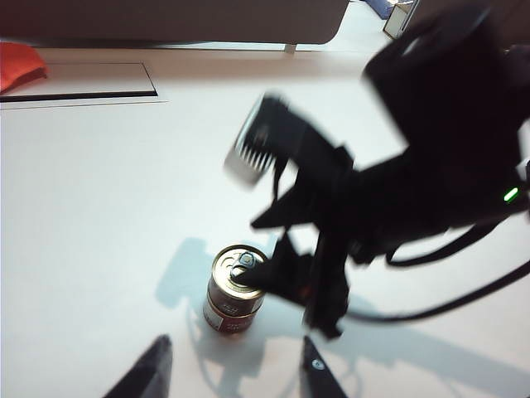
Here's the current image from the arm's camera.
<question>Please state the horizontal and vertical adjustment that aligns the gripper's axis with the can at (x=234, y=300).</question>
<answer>0.9 in left, 5.8 in down</answer>
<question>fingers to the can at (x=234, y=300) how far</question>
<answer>about 8.9 in</answer>
